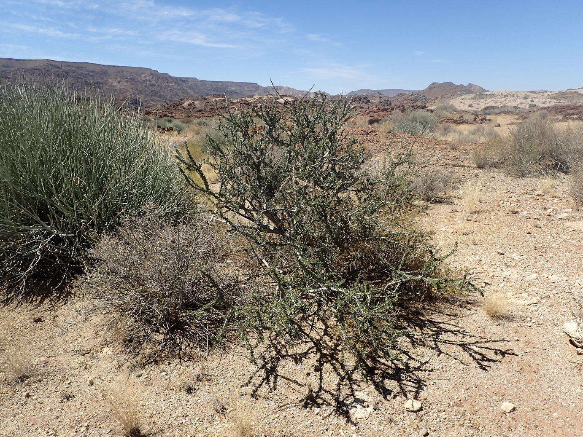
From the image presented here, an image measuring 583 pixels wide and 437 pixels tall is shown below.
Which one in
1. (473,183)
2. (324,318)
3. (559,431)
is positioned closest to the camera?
(559,431)

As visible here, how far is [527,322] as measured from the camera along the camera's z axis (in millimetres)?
3102

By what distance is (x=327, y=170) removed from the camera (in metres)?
3.68

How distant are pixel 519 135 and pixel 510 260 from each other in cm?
633

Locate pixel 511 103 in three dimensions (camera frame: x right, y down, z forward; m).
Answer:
(29.10, -15.29, 45.16)

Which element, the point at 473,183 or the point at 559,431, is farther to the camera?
the point at 473,183

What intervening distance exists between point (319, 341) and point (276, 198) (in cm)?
152

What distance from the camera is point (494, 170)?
8719 mm

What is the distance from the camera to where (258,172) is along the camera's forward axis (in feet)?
12.3

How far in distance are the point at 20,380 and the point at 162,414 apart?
1174 mm

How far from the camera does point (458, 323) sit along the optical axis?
10.5ft

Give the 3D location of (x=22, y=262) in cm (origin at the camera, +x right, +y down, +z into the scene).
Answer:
(-283, 46, 358)

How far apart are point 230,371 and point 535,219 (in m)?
5.48

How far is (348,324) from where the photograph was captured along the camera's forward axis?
317 cm

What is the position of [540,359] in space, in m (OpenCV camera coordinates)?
(1.92, 1.09, 2.64)

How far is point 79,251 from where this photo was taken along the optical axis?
3.75 metres

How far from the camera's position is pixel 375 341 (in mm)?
2758

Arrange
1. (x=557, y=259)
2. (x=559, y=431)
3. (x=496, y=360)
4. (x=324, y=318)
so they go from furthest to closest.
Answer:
(x=557, y=259) > (x=324, y=318) > (x=496, y=360) > (x=559, y=431)

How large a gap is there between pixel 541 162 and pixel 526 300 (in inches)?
253

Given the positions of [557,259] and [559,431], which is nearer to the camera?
[559,431]

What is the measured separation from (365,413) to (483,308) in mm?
1766

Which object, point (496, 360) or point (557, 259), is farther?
point (557, 259)

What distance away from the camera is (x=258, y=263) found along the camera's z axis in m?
3.85
